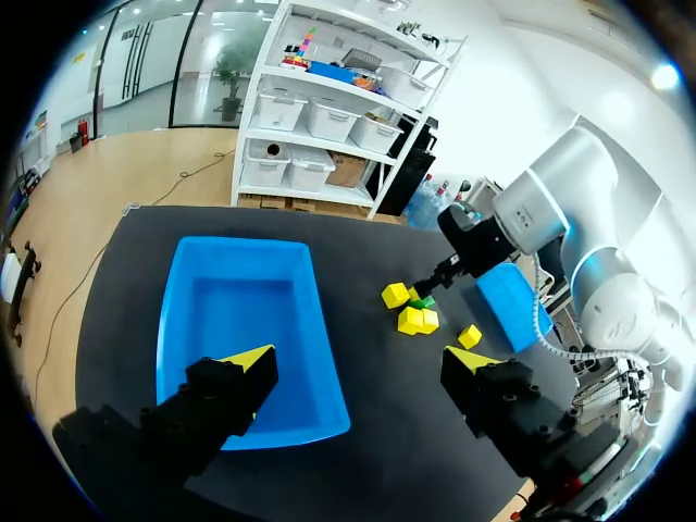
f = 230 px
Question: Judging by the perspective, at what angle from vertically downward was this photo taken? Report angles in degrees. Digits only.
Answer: 48

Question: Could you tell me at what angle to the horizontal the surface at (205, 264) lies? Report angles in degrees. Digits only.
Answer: 87

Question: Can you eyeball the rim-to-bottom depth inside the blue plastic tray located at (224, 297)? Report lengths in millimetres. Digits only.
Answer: 67

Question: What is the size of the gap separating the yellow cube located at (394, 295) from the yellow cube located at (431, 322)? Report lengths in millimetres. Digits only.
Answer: 31

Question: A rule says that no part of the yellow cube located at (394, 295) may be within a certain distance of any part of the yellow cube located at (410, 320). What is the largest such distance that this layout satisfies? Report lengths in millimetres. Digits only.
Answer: 14

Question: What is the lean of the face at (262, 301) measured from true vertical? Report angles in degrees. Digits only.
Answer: 89

